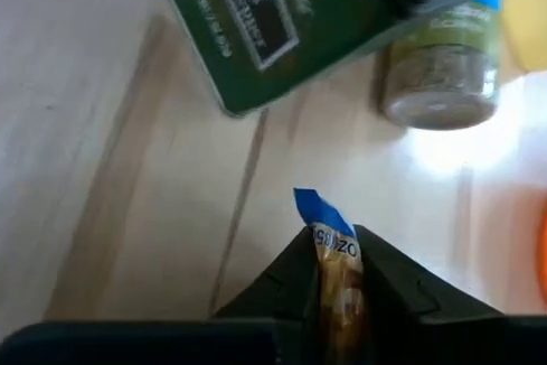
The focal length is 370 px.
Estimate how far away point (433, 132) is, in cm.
18.7
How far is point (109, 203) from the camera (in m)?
0.104
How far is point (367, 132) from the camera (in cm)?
16.1
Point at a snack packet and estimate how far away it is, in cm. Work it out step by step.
Location: (333, 232)
Edge pixels: (323, 201), (353, 355)
Apparent size = sqrt((353 - 323)^2 + (355 - 201)^2) = 157 px
Real size: about 3.8 cm
Distance from the camera = focal length * real size / apparent size = 370 * 3.8 / 157 = 9.0 cm
